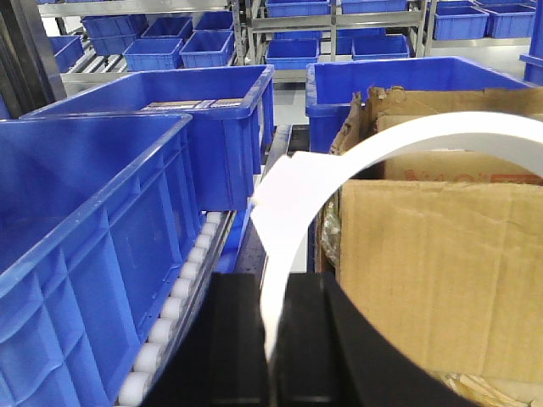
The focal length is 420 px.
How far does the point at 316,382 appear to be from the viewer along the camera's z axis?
0.08 meters

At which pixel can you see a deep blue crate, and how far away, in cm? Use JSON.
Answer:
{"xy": [94, 229], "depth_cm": 32.6}

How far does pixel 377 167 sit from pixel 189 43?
104.41 inches

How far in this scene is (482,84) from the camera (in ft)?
2.50

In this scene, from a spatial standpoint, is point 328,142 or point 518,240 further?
point 328,142

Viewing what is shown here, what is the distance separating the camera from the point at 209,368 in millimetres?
76

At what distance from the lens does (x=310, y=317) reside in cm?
9.5

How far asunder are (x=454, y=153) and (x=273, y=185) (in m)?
0.28

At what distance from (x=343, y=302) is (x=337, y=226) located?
211 millimetres

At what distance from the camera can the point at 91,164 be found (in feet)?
1.97

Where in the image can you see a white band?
(441, 127)

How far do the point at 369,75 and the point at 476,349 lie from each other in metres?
0.72

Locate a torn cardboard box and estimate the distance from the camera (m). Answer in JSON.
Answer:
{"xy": [432, 246], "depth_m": 0.289}

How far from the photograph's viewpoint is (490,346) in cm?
30.8

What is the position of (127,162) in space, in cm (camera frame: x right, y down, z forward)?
(-20.4, -3.8, 59.7)

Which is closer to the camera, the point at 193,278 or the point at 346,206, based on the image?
the point at 346,206

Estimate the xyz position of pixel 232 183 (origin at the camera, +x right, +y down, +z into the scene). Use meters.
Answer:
(-0.061, -0.008, 0.637)

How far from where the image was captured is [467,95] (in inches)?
20.47

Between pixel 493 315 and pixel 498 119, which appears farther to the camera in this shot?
pixel 493 315

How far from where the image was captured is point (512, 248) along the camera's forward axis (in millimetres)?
277
